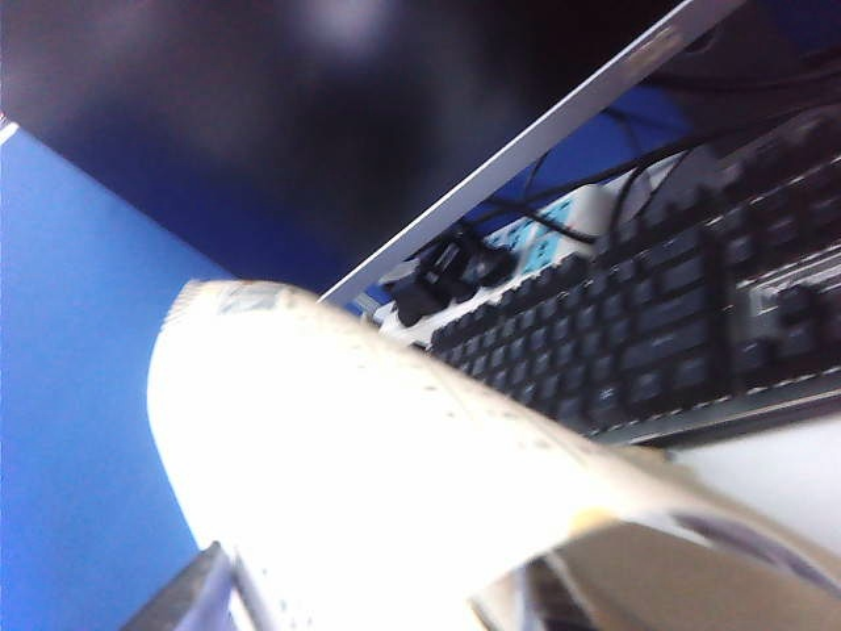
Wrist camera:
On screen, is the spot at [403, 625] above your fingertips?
no
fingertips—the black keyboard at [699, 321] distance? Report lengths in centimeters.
23.2 centimetres
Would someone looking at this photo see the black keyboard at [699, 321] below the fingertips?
no
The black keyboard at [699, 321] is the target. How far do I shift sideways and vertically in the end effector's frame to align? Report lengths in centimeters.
13.2 centimetres right; 6.8 centimetres down
